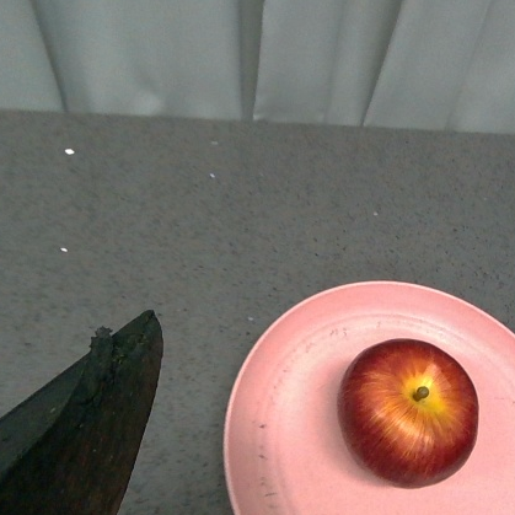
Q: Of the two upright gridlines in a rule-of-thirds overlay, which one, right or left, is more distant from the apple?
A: Left
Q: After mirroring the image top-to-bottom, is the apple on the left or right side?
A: Right
